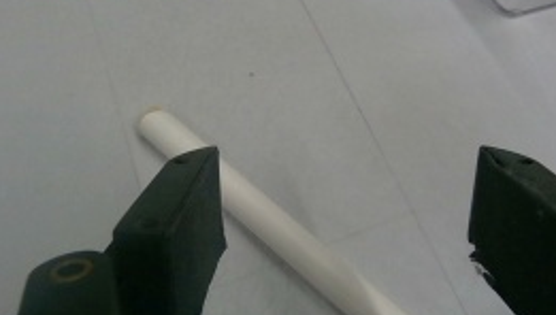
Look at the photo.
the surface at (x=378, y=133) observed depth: 18.9 centimetres
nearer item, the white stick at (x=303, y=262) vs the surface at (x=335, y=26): The white stick at (x=303, y=262)
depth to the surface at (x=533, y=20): 22.6 centimetres
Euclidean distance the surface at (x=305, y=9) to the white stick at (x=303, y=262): 12.1 centimetres
